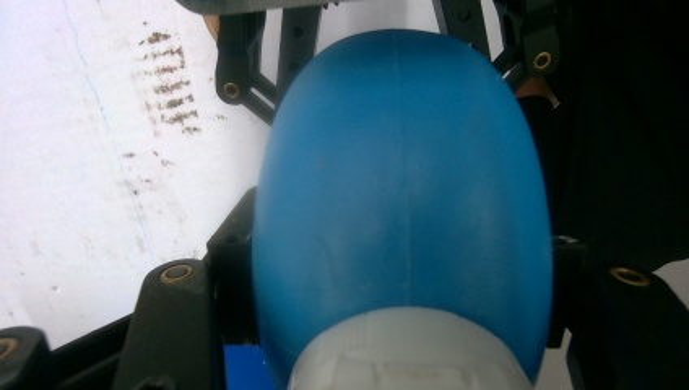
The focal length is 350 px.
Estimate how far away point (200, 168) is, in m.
0.279
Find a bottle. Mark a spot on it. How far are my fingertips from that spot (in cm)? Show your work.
Where the fingertips would meet: at (374, 218), depth ≈ 11.4 cm
Bottle: at (398, 181), depth ≈ 6.5 cm
Ahead = object depth − fingertip depth = 6.5 − 11.4 = -4.9 cm
Right of the fingertips ≈ 0.0 cm
Down from the fingertips ≈ -1.0 cm
Distance = √(ahead² + right² + down²) = √((-4.9)² + 0.0² + (-1.0)²) = 5.0 cm
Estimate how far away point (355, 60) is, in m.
0.076
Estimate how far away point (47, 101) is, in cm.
27.1
